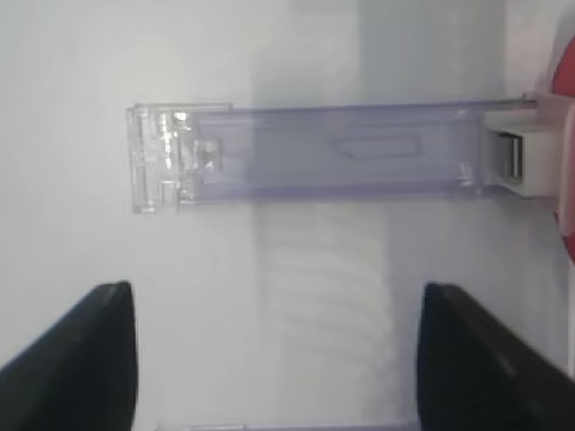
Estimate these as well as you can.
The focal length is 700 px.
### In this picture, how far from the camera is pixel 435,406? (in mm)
111 mm

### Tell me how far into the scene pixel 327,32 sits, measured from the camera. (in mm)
244 mm

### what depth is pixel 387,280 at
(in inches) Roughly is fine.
11 in

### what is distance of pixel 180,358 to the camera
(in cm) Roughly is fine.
28 cm

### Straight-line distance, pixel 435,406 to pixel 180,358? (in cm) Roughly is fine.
18 cm

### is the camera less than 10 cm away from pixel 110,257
nope

